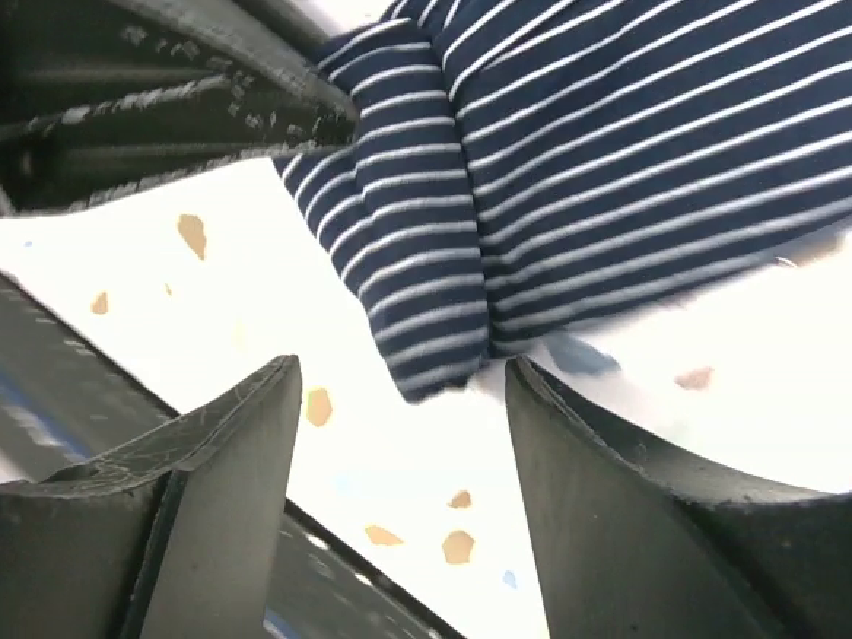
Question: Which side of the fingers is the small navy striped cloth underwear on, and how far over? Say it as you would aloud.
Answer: Five centimetres to the right.

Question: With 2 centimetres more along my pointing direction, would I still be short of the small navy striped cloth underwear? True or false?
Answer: True.

